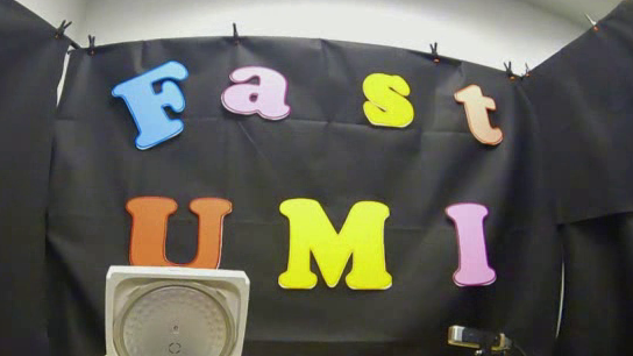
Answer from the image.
Prompt: What distance separates the surface at 234,156 from the camera?
Response: 1.124 m.

Prompt: How far does the camera sit from the surface at 55,219?
Response: 0.889 m.

Prompt: Tell me the distance between the camera and the surface at 164,204.
Response: 1.019 m.

Prompt: Tell me how far into the scene the surface at 57,215 sits, measured from the camera.
Response: 0.895 m.

Prompt: Range to the surface at 340,290?
Response: 1.048 m.

